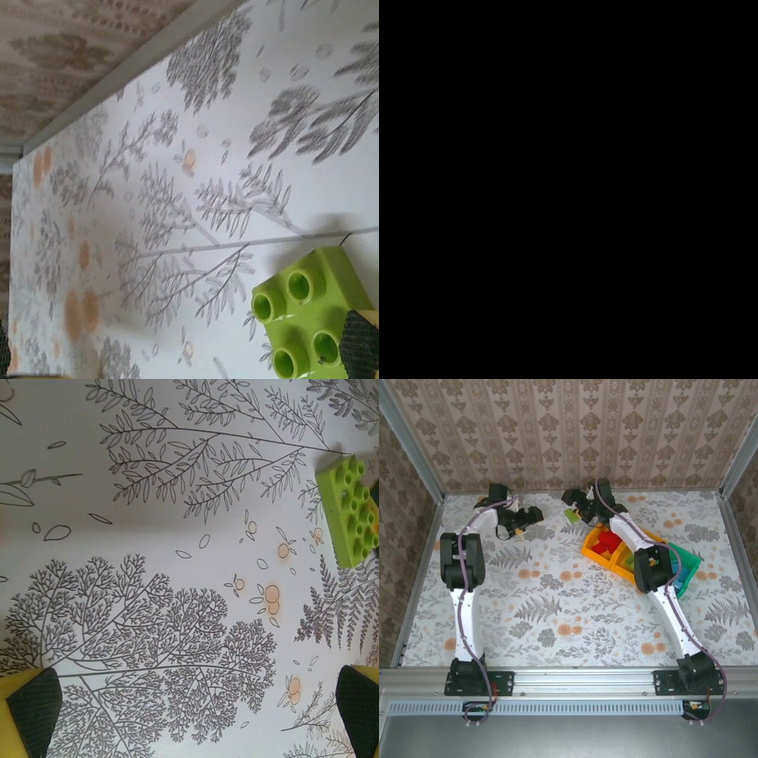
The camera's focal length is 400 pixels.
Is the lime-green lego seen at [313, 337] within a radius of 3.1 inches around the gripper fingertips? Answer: Yes.
